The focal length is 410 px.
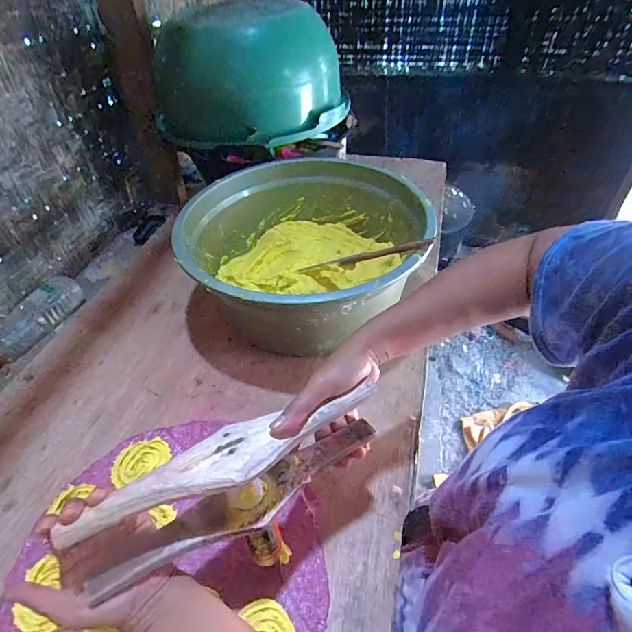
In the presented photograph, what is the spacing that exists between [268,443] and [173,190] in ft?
3.555

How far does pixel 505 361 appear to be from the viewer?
1.846 metres

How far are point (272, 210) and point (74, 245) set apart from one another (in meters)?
0.508

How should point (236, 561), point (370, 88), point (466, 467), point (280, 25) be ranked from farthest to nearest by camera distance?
point (370, 88)
point (280, 25)
point (236, 561)
point (466, 467)

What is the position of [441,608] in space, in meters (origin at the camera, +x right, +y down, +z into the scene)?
(0.088, 0.206, 0.288)

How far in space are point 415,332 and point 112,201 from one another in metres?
0.971

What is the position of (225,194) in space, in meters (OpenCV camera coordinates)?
(-0.173, -0.232, 0.779)

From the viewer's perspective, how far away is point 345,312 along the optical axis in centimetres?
59.8

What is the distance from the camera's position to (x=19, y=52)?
0.796 metres

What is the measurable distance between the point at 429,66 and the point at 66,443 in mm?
2305

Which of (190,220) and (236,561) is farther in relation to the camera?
(190,220)

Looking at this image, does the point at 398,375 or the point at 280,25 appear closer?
the point at 398,375

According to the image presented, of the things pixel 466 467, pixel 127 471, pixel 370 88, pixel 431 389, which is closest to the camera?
pixel 466 467

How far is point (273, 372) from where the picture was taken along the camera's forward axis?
691 mm

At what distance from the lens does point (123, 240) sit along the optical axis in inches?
43.72

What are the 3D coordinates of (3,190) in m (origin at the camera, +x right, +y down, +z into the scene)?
(-0.623, -0.249, 0.814)

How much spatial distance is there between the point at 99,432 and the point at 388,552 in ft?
1.422

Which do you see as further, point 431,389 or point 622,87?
point 622,87

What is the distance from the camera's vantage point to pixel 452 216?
1899 millimetres

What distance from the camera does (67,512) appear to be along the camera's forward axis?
1.069 feet

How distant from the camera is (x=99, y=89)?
1.002 metres

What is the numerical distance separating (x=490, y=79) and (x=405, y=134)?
533mm

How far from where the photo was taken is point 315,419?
1.255 ft
